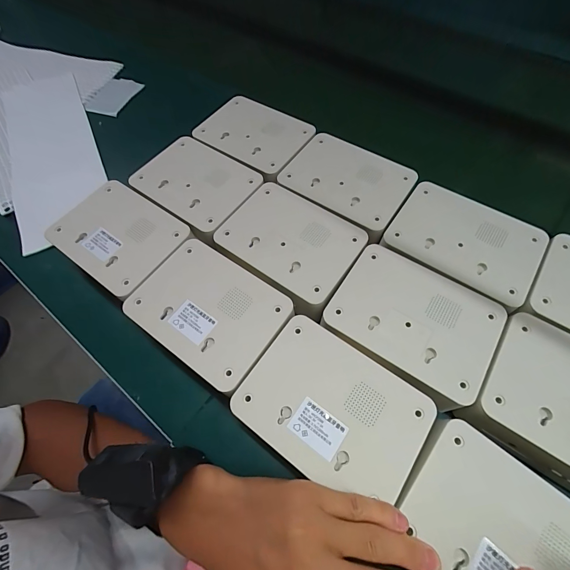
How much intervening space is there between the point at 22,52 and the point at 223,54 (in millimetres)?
371

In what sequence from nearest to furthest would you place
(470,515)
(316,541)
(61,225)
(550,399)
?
(316,541) → (470,515) → (550,399) → (61,225)

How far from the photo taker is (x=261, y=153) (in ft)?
1.192

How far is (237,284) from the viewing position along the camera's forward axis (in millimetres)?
289

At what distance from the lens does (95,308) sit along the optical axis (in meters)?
0.339

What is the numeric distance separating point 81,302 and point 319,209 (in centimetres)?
29.5

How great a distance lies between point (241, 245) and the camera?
0.306m

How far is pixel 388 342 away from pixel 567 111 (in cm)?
59.2

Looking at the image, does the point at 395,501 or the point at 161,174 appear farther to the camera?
the point at 161,174

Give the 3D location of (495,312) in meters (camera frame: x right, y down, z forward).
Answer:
(0.190, 0.025, 0.266)

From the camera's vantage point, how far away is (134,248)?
313 millimetres

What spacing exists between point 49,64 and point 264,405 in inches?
28.08

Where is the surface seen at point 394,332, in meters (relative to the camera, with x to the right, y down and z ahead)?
(0.097, 0.043, 0.261)

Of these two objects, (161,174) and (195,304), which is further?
(161,174)

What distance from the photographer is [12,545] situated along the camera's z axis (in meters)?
0.222

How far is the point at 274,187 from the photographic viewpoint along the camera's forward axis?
34.0 cm

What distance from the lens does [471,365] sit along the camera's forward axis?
0.247 metres

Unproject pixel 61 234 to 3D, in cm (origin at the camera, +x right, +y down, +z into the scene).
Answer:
(-24.3, -5.5, 32.2)

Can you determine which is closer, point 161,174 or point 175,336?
point 175,336

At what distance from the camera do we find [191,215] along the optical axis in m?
0.325

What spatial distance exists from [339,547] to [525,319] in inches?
9.33

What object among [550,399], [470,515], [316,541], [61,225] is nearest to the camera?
[316,541]

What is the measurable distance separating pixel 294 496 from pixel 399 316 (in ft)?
0.539
